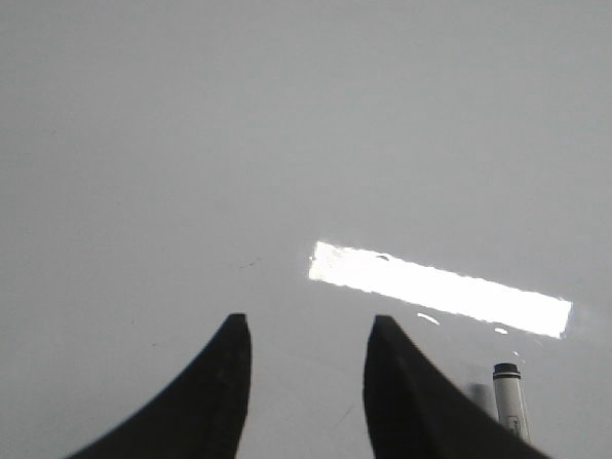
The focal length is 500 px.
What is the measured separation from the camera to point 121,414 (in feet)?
0.886

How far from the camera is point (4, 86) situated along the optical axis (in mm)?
346

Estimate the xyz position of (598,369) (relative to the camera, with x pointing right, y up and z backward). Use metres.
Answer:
(0.187, -0.089, -0.329)

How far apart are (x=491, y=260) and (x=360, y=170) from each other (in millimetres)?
110

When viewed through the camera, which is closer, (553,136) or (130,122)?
(130,122)

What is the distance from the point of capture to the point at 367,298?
32.3 centimetres

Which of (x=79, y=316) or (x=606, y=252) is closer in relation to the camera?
(x=79, y=316)

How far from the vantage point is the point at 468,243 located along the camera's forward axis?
356mm

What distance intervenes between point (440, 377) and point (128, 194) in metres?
0.279

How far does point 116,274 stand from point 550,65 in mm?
418

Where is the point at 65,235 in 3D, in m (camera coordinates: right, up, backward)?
(-0.143, -0.003, -0.306)

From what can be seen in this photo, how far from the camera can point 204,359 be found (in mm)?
92

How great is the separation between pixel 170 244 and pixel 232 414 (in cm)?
23.9

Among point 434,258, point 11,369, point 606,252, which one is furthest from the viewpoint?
point 606,252

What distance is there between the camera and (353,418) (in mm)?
290

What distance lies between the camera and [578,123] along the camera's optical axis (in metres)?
0.437

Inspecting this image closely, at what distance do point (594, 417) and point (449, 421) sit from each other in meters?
0.298

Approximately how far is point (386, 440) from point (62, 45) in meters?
0.379

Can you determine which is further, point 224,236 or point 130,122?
point 130,122

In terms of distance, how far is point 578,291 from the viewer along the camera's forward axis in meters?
0.354

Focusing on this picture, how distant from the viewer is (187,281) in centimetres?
30.7

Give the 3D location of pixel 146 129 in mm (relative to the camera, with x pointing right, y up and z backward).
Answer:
(-110, 69, -350)

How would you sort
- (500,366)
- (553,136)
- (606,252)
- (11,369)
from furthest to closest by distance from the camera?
(553,136) > (606,252) > (500,366) > (11,369)
